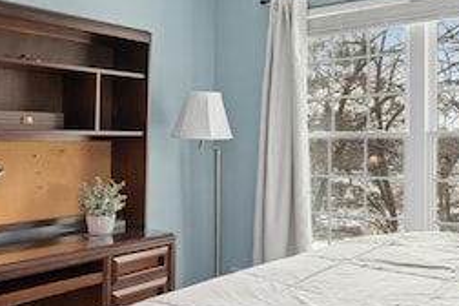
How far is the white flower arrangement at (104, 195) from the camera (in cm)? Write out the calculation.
Opposite edges: (79, 195), (128, 195)
Real span ≈ 28.1 cm
Span in the image = 128 - 79 = 49 px
Focal length ≈ 580 px
Distance from the camera = focal length · real span / span in the image = 580 · 28.1 / 49 = 332.6 cm
